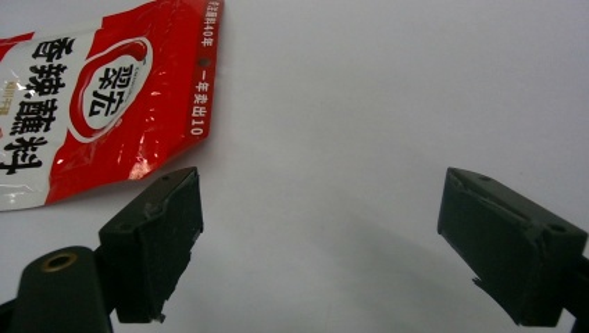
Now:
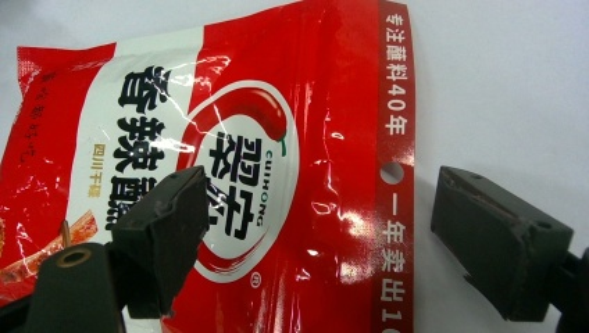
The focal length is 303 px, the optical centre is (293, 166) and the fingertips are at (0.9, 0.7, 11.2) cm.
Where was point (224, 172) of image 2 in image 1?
[107, 85]
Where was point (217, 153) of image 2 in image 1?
[104, 78]
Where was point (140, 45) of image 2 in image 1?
[53, 31]
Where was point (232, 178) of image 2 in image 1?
[112, 87]
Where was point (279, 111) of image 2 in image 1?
[144, 46]
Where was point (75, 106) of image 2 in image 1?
out of view
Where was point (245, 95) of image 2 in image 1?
[126, 45]
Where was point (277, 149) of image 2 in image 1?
[141, 64]
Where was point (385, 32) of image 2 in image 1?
[207, 7]
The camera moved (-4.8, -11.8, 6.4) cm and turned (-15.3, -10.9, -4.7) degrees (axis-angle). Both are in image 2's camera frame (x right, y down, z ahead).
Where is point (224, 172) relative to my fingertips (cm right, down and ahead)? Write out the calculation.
Same point in image 1: (107, 85)
Lens distortion: small
Without the rotation = (107, 85) rotated by (15.3, 10.9, 4.7) degrees = (173, -12)
Disparity in y = -12 - 172 = -184 px
Pixels from centre = -12 - 166 = -178 px
Depth = (focal length * move down - pixels from centre * move ahead) / disparity = (303 * (-11.8) - (-178) * 6.4) / (-184) = (-3575.4 - (-1139.2)) / (-184) = -2436.2 / (-184) = 13.2 cm
Right of the camera = (x - centre x) * depth / focal length = (224 - 293) * 13.2 / 303 = -3.0 cm
Down from the camera = (y - centre y) * depth / focal length = (172 - 166) * 13.2 / 303 = 0.3 cm
Offset = (right, down, depth) - fingertips = (-3.0, 0.3, 13.2) - (0.9, 0.7, 11.2) = (-3.9, -0.4, 2.0) cm
Between the fingers? no
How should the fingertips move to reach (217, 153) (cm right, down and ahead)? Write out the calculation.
Same point in image 1: (104, 78)
Lens distortion: small
Without the rotation = (104, 78) rotated by (15.3, 10.9, 4.7) degrees = (170, -20)
Disparity in y = -20 - 153 = -173 px
Pixels from centre = -20 - 166 = -186 px
Depth = (focal length * move down - pixels from centre * move ahead) / disparity = (303 * (-11.8) - (-186) * 6.4) / (-173) = (-3575.4 - (-1190.4)) / (-173) = -2385 / (-173) = 13.8 cm
Right of the camera = (x - centre x) * depth / focal length = (217 - 293) * 13.8 / 303 = -3.5 cm
Down from the camera = (y - centre y) * depth / focal length = (153 - 166) * 13.8 / 303 = -0.6 cm
Offset = (right, down, depth) - fingertips = (-3.5, -0.6, 13.8) - (0.9, 0.7, 11.2) = (-4.4, -1.3, 2.6) cm
Between the fingers? no
